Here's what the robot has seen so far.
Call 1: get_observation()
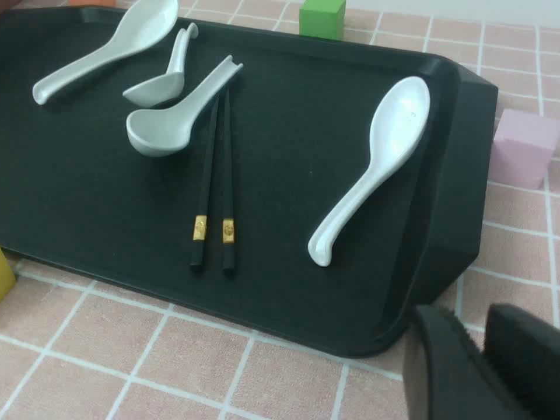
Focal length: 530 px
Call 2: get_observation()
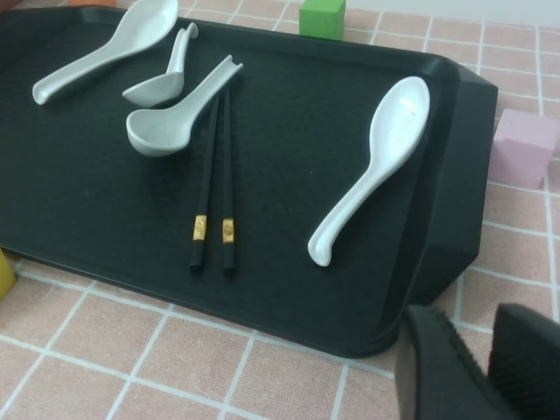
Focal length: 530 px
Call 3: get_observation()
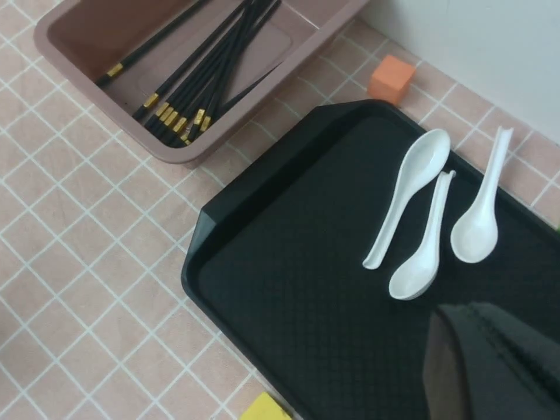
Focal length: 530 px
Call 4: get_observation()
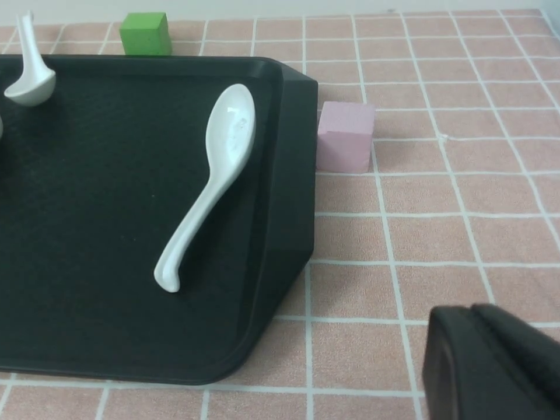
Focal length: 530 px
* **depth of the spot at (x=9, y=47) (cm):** 49.7
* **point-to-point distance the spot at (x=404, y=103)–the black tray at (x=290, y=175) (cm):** 15.5
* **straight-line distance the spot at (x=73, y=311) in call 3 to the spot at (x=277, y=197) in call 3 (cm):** 23.3
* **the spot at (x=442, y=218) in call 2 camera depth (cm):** 28.3
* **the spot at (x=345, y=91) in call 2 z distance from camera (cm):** 43.1
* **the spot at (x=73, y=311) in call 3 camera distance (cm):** 49.9
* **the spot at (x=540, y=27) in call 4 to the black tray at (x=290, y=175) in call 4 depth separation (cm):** 20.0
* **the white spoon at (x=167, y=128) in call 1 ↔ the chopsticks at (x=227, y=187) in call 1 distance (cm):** 7.4
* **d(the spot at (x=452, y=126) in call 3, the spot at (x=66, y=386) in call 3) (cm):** 47.2
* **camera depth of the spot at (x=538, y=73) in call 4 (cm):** 44.5
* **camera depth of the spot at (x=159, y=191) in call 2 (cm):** 34.3
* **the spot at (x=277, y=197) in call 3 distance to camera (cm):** 55.1
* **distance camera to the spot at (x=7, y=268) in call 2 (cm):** 28.0
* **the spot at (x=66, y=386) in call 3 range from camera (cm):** 47.5
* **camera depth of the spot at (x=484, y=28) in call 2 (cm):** 51.2
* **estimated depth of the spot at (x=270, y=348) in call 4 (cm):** 26.0
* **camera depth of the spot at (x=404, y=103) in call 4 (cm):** 41.7
